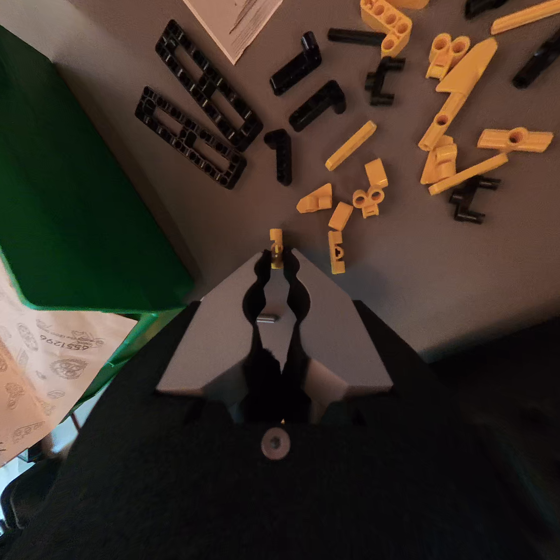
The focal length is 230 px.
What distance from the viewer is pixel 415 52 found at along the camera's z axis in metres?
0.119

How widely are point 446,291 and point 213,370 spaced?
0.123 m

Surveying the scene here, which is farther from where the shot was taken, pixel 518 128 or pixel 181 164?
pixel 181 164

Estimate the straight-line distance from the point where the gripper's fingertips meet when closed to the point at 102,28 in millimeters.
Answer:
248

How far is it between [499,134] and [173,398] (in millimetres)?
164

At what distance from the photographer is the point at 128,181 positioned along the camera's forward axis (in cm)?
19.7

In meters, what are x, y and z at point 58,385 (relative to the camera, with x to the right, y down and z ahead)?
(-0.146, 0.069, 0.154)

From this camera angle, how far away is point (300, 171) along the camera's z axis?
0.147m

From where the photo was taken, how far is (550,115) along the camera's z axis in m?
0.104

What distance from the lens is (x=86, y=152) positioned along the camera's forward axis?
0.174 meters

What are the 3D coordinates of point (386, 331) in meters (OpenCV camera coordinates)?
(0.037, 0.018, 0.082)

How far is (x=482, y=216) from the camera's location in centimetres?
11.2

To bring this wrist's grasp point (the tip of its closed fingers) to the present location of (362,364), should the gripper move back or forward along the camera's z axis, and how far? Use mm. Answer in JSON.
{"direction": "back", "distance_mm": 82}

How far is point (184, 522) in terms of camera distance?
4.0cm

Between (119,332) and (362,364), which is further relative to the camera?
(119,332)

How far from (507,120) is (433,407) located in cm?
13.5

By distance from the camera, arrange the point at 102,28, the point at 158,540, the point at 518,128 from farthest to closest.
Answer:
the point at 102,28
the point at 518,128
the point at 158,540

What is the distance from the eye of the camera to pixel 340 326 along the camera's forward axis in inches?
3.32

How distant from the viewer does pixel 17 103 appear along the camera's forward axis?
0.478ft

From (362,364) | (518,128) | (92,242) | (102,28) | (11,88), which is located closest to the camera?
(362,364)

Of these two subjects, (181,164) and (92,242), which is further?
(181,164)

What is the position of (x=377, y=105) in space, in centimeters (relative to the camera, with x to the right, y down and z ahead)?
(5.3, -9.5, 12.7)

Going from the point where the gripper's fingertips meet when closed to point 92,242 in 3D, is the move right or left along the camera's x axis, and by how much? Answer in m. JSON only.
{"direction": "left", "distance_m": 0.100}

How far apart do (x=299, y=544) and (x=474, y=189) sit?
0.469ft

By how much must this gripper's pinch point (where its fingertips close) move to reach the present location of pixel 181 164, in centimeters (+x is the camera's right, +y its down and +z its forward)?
(-7.5, -7.3, 2.7)

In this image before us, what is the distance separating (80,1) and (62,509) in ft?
1.141

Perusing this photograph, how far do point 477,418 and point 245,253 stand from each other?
0.499 ft
